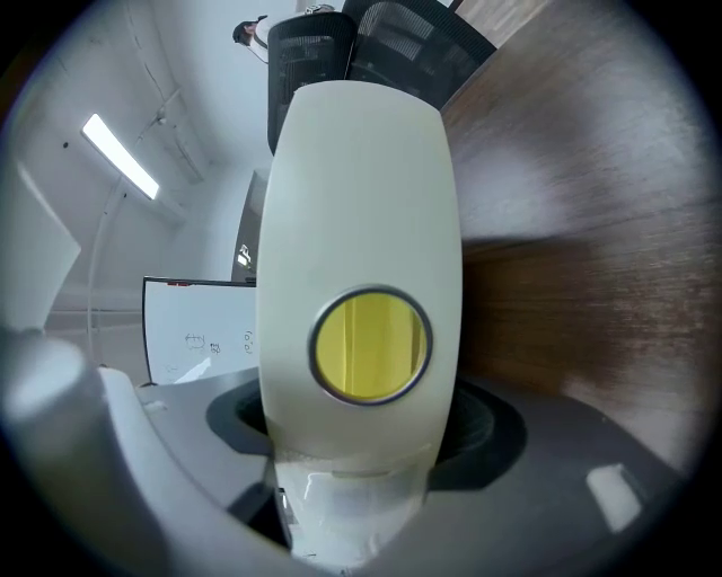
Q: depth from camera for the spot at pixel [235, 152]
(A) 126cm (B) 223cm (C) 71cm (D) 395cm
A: (B)
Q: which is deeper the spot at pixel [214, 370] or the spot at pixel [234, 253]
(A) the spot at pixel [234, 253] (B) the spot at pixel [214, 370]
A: (A)
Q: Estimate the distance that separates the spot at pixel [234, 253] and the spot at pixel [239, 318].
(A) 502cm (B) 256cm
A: (B)
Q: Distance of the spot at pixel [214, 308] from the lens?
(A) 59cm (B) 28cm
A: (A)
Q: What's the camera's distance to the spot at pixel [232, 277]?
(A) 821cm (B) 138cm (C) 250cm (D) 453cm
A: (C)
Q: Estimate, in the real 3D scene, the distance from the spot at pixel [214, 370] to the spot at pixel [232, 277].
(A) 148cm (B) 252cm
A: (B)
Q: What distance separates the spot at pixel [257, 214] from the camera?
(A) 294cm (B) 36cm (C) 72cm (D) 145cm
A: (A)
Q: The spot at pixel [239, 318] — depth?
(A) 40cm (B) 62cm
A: (B)
